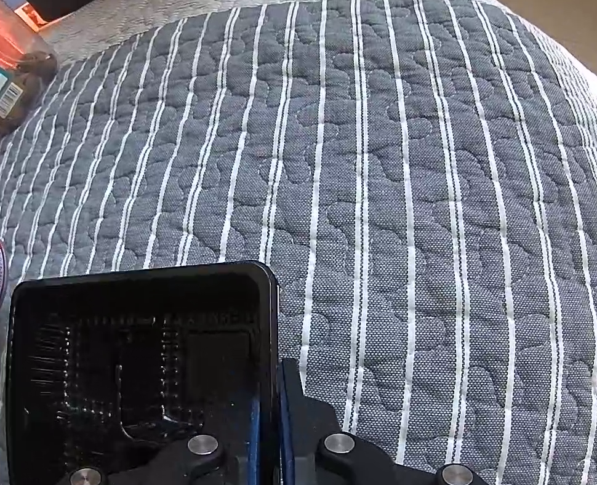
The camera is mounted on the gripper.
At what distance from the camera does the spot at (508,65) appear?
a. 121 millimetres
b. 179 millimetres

b. 179 millimetres

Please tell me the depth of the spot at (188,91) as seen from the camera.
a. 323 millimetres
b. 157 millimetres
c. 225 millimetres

c. 225 millimetres

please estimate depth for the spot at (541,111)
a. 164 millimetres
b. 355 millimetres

a. 164 millimetres

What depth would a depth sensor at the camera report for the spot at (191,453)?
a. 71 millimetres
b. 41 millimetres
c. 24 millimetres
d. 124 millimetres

a. 71 millimetres

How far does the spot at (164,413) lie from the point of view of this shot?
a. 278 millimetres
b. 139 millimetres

b. 139 millimetres

